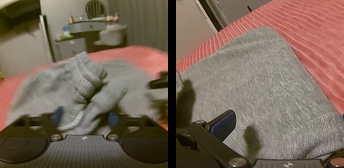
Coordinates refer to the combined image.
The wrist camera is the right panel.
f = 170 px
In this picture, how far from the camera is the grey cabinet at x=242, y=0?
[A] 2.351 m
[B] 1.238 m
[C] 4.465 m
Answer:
[B] 1.238 m
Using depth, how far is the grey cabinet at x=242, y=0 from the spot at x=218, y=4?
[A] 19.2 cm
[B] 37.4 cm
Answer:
[A] 19.2 cm
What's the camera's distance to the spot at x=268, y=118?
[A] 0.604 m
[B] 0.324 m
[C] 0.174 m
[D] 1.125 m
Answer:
[C] 0.174 m
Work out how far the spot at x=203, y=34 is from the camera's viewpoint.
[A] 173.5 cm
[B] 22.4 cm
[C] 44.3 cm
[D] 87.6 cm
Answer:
[A] 173.5 cm
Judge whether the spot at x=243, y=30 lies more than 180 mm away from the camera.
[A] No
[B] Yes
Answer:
[B] Yes
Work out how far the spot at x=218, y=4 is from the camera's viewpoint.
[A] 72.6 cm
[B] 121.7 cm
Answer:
[B] 121.7 cm
